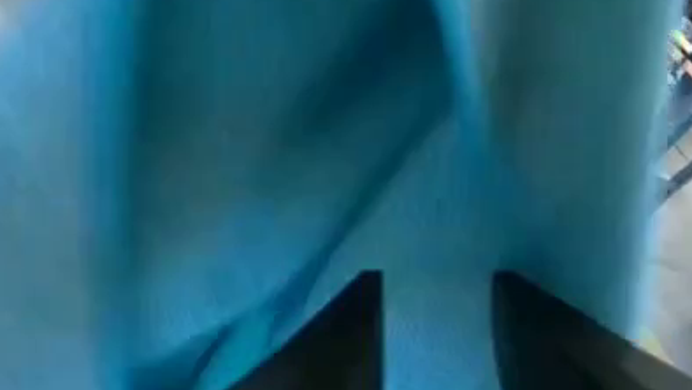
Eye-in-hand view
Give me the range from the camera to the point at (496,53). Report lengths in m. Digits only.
0.09
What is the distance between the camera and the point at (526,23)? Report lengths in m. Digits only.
0.09
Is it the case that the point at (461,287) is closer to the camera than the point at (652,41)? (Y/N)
N
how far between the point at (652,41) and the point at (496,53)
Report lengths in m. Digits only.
0.02
